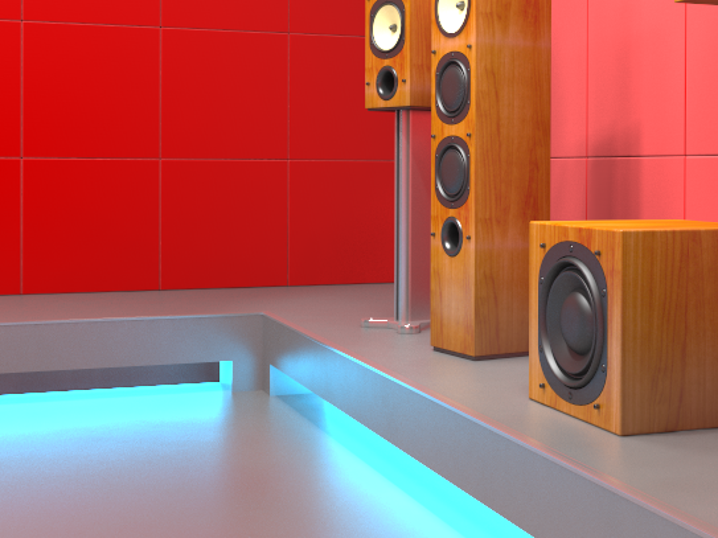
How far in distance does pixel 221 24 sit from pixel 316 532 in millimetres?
2630

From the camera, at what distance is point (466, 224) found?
2855mm

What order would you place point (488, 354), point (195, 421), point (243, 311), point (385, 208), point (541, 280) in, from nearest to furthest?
1. point (541, 280)
2. point (488, 354)
3. point (195, 421)
4. point (243, 311)
5. point (385, 208)

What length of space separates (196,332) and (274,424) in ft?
1.85

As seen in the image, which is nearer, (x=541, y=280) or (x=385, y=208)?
(x=541, y=280)

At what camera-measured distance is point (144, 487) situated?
2.70 metres

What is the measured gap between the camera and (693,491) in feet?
5.60

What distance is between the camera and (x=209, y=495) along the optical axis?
8.62 feet

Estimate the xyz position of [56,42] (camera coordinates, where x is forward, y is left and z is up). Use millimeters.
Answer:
(4317, 1113, 833)

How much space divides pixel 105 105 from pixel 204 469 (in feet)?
6.50

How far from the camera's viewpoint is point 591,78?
3313 millimetres

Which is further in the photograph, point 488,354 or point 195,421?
point 195,421

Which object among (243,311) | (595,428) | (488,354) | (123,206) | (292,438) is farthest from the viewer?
(123,206)

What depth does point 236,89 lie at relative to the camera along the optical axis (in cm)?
454

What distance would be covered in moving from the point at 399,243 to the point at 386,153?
140 cm

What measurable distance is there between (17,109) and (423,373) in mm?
2278

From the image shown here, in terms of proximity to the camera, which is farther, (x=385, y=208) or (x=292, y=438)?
(x=385, y=208)

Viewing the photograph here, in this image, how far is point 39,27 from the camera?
14.1 feet

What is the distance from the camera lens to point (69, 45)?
4333mm

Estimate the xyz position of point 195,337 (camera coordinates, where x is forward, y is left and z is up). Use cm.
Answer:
(376, 52, -21)

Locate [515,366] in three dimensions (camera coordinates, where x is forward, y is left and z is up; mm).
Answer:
(2775, -368, -229)

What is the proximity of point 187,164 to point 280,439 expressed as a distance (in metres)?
1.66

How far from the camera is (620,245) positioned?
2023 mm
